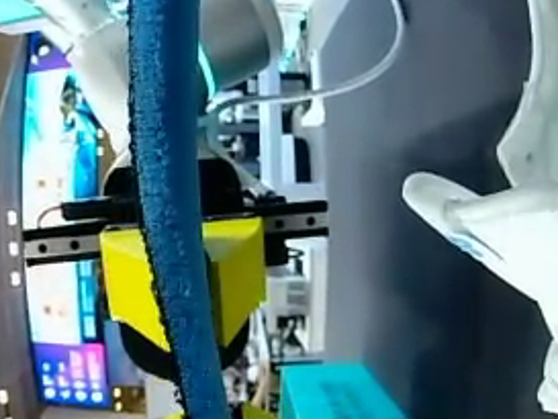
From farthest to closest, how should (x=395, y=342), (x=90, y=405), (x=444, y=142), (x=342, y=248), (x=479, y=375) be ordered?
(x=90, y=405) → (x=342, y=248) → (x=395, y=342) → (x=444, y=142) → (x=479, y=375)

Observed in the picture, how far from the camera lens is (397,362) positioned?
0.543 m

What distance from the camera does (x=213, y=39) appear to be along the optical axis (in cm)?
32.9

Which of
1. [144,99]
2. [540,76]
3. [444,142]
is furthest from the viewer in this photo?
[444,142]

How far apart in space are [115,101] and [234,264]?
25.7 centimetres

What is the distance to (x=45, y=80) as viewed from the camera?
579.3 centimetres

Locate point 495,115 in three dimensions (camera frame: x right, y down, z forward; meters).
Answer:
(0.187, -0.082, 0.332)

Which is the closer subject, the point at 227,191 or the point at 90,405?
the point at 227,191

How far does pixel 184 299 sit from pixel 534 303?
305 millimetres

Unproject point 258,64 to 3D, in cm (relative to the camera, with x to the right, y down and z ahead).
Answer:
(-1.6, -12.8, 36.7)

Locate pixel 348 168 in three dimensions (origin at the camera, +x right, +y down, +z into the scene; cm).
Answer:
(13.2, -7.8, 81.2)

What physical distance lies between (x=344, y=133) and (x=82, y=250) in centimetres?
71.8

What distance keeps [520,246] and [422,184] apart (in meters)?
0.041

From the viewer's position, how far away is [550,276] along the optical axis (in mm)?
98

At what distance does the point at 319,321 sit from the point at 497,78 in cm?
233.5

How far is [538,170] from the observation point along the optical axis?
156mm

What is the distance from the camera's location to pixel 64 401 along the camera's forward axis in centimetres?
623.2

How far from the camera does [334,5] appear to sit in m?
3.460

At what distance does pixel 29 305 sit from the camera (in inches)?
242.60

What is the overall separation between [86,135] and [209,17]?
648.4cm

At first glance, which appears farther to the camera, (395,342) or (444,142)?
(395,342)

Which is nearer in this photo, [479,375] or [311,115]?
[479,375]

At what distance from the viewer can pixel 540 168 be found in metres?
0.156
